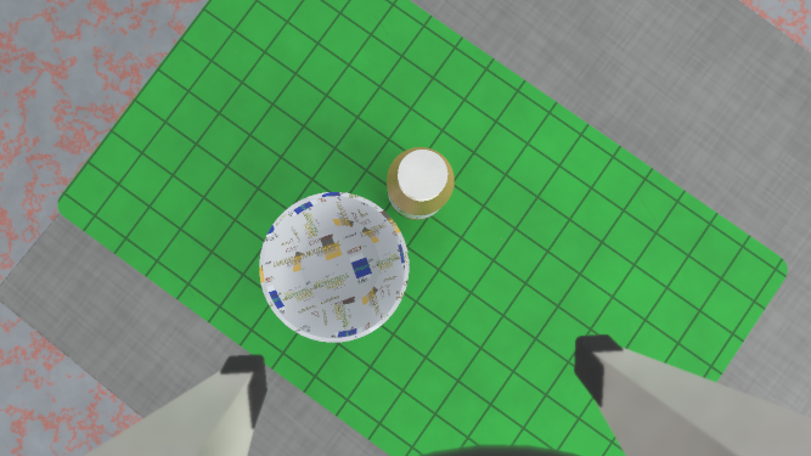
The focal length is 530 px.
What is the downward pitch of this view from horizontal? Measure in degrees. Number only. 87
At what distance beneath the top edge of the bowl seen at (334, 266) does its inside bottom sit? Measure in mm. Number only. 42
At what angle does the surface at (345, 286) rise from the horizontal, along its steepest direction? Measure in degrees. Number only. 0
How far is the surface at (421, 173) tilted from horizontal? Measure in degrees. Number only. 0
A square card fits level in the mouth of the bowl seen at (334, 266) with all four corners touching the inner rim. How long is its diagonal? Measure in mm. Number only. 98
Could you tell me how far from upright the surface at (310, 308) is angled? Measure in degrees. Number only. 33
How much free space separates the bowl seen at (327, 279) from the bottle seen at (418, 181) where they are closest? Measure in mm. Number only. 8
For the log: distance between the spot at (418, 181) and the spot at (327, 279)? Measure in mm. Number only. 130
